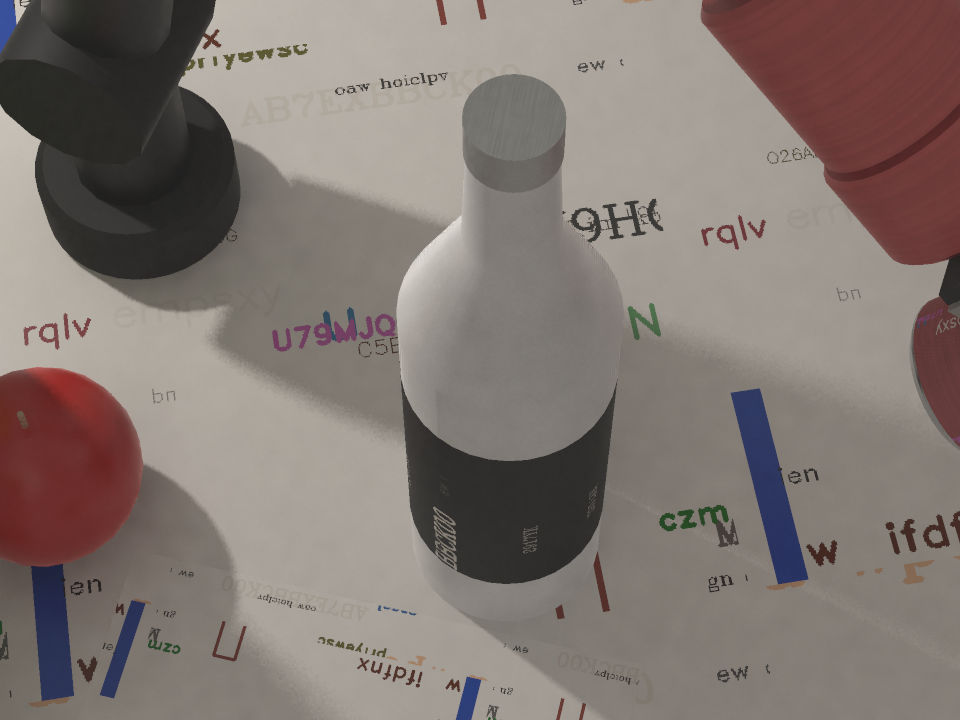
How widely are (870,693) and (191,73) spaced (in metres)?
0.411

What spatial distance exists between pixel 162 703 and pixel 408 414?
0.180m

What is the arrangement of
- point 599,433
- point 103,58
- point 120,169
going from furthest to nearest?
1. point 120,169
2. point 103,58
3. point 599,433

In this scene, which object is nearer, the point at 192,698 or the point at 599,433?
the point at 599,433

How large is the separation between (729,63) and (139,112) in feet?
0.974

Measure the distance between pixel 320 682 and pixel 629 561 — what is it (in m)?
0.134

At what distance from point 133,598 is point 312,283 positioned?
0.526 ft

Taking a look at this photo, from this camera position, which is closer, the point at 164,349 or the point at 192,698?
the point at 192,698

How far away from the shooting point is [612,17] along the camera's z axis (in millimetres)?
1025

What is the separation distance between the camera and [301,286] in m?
0.958

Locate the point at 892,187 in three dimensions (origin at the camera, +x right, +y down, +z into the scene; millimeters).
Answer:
(137, -57, 737)

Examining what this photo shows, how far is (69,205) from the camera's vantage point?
937mm

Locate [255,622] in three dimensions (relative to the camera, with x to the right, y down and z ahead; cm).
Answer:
(-9.0, 10.5, 88.6)

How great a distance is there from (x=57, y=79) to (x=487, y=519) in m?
0.235

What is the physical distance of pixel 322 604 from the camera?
889 mm

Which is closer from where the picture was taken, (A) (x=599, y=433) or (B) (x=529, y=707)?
(A) (x=599, y=433)

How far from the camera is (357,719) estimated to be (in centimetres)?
86.7

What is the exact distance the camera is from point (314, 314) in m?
0.952

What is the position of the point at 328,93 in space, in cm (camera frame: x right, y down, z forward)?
(-6.9, -12.1, 100.5)

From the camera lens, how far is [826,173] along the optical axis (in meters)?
0.770

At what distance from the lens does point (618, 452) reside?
0.921 metres

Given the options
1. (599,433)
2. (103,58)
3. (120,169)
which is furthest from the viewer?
(120,169)

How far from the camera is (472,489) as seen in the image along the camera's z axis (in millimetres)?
779
